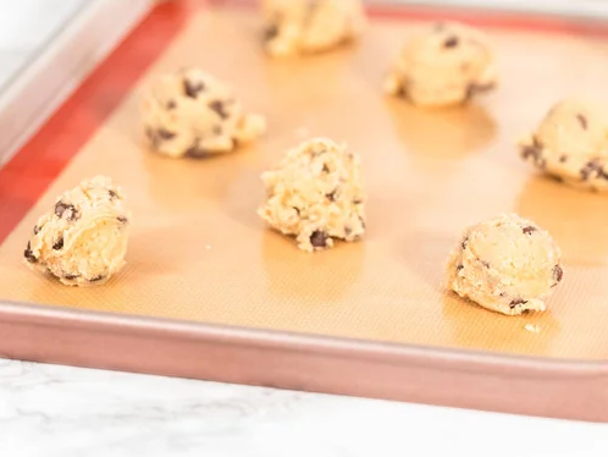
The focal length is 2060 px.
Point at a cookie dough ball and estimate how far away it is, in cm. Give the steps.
Pixel: (195, 116)
Opposite edges: (143, 105), (264, 130)
Size in pixels = √((264 - 143)² + (130 - 105)²) = 124 px
Actual size ≈ 5.0 cm
Distance from the camera = focal length · actual size / size in pixels = 2060 · 5.0 / 124 = 83.1 cm
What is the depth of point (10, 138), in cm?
83.0
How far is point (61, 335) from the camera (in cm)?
70.6
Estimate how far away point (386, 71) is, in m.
0.913
